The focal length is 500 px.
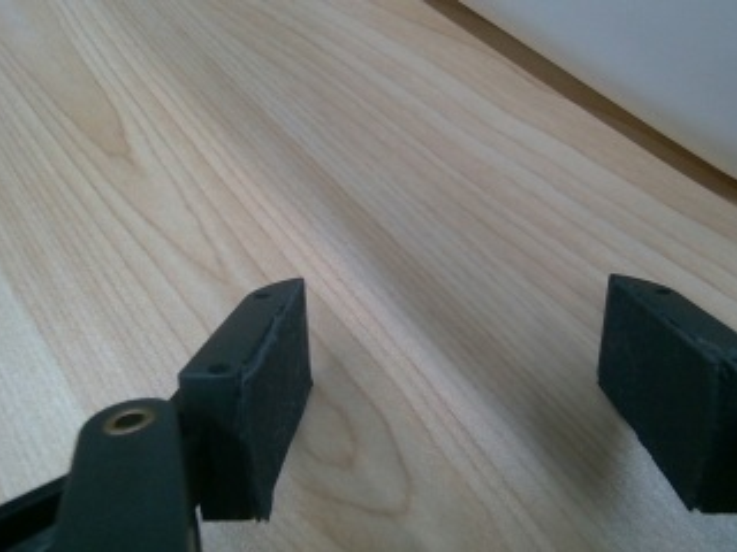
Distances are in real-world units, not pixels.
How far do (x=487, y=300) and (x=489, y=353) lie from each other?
0.043 feet

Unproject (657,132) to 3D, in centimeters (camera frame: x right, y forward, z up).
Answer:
(8.3, 13.6, 4.1)

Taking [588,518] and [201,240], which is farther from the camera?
[201,240]

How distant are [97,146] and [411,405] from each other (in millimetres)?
116

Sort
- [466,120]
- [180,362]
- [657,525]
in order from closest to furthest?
[657,525] → [180,362] → [466,120]

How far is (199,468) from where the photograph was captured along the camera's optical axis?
65 mm

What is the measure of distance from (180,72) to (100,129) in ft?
0.101

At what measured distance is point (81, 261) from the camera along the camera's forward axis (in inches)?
5.04

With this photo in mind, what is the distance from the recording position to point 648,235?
118 millimetres

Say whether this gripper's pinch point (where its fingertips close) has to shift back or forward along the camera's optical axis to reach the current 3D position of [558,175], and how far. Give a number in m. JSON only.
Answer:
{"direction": "forward", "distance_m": 0.019}

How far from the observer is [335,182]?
13.5 cm

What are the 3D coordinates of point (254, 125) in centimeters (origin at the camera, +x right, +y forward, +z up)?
(-3.3, 14.9, 4.4)

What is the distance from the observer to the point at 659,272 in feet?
0.370

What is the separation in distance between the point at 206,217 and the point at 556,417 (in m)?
0.097

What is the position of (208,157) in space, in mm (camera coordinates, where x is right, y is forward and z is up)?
(-44, 143, 33)

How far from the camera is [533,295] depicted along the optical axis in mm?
113

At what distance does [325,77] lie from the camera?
0.157 meters

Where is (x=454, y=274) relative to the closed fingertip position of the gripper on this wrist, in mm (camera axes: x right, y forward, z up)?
(1, 6, 7)

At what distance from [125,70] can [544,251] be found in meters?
0.142

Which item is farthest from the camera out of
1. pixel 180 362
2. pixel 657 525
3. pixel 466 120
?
pixel 466 120

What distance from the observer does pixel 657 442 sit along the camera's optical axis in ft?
0.235

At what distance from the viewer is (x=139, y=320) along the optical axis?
0.118 m

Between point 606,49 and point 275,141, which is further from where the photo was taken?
point 275,141

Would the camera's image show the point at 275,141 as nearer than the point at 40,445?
No

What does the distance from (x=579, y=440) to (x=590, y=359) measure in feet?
0.058

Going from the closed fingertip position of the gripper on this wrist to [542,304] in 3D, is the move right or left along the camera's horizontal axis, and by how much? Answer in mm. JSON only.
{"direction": "right", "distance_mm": 21}

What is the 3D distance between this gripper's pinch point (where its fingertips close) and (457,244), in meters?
0.018
